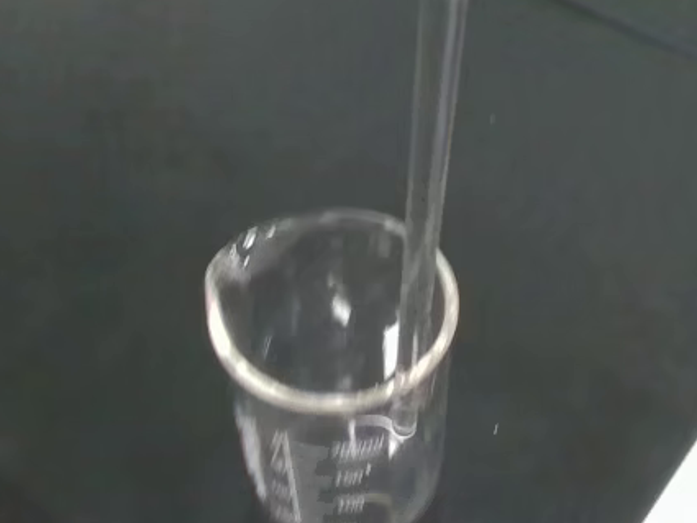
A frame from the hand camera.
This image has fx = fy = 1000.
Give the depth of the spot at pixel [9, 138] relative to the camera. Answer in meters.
About 0.466 m
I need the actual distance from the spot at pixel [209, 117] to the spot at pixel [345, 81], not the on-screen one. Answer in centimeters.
About 6.8 cm
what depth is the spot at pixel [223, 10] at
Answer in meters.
About 0.525 m
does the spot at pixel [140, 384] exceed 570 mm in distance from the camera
No
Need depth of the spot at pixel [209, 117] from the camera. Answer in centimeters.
About 47.2 cm
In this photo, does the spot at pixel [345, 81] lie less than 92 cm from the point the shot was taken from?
Yes
